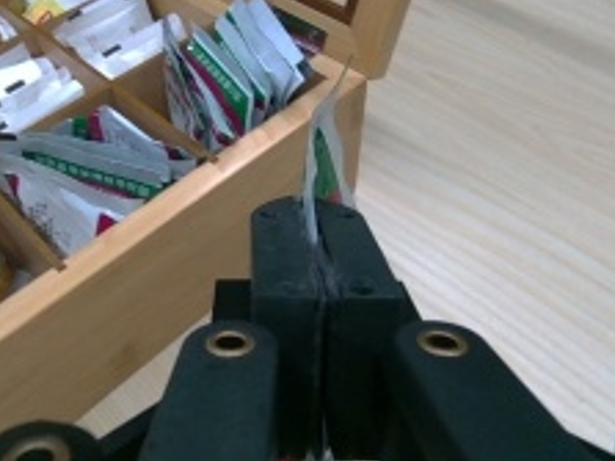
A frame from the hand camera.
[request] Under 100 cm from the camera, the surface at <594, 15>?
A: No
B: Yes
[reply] B: Yes
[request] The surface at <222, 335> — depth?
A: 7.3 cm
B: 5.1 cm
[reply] A: 7.3 cm
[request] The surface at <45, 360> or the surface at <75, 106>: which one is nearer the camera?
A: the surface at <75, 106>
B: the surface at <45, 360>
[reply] B: the surface at <45, 360>
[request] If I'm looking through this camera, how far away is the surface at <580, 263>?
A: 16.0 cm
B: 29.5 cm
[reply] B: 29.5 cm
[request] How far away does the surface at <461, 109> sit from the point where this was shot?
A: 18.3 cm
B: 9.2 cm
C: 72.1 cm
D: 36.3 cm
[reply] D: 36.3 cm
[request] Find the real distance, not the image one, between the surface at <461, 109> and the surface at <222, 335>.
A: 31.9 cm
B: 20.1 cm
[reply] A: 31.9 cm
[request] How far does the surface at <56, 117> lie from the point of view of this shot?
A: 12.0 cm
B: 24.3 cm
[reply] B: 24.3 cm
